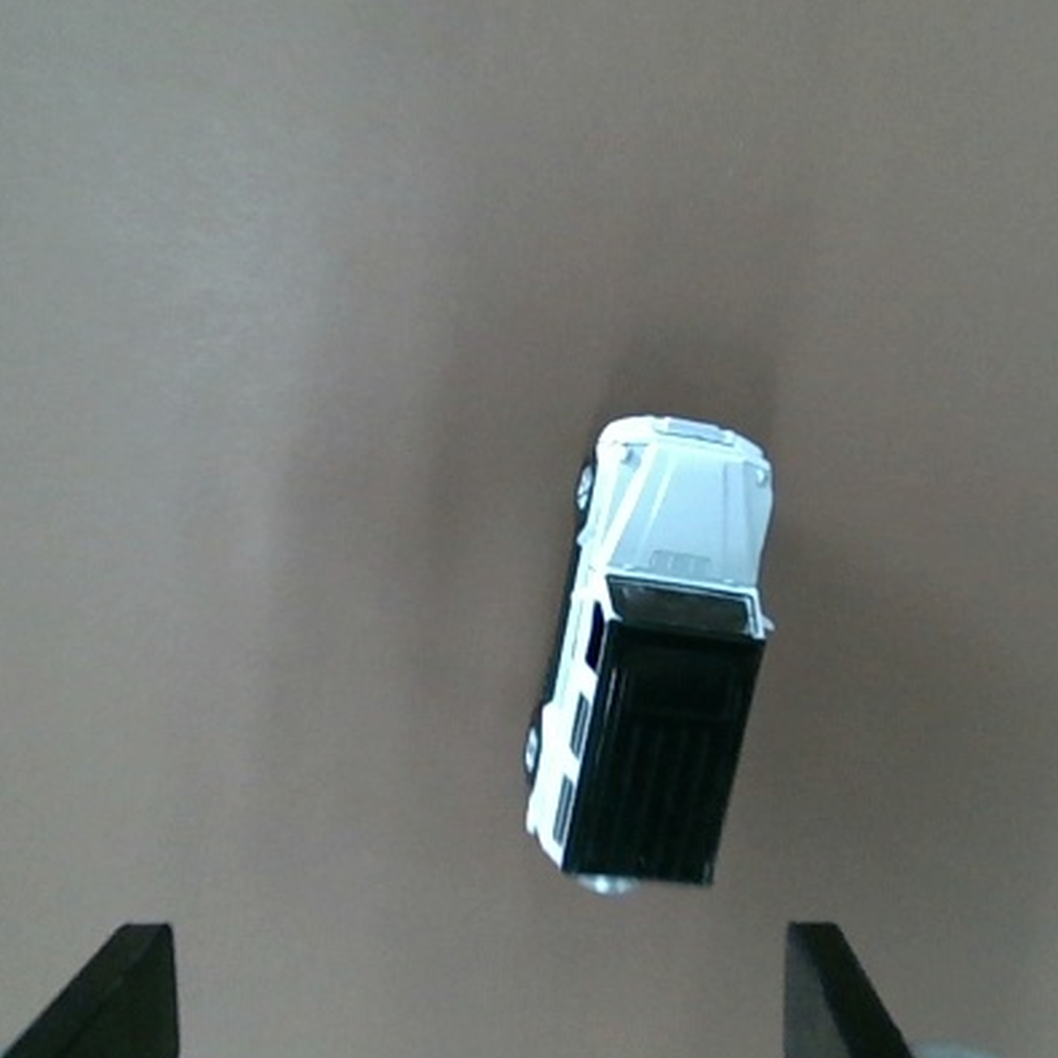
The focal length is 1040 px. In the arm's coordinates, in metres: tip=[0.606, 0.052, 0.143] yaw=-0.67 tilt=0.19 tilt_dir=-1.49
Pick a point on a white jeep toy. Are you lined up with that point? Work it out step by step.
White jeep toy: at (637, 725)
Where the gripper would land: (447, 649)
Gap right in the picture ≈ 0.046 m
Gap up in the picture ≈ -0.007 m
Picture right, in the arm's axes = (cos(yaw), sin(yaw)) = (cos(-0.67), sin(-0.67)) = (0.784, -0.621)
Picture up, in the arm's axes = (-sin(yaw), cos(yaw)) = (0.621, 0.784)
Move = gap right * picture right + gap up * picture up = 0.046 * (0.784, -0.621) + (-0.007) * (0.621, 0.784) = (0.032, -0.034) m
New position = tip + move = (0.606, 0.052) + (0.032, -0.034) = (0.638, 0.018) m
Distance to move = sqrt(0.032^2 + (-0.034)^2) = 0.047 m
Lined up (within 0.02 m)? 0.047 >= 0.02, so no
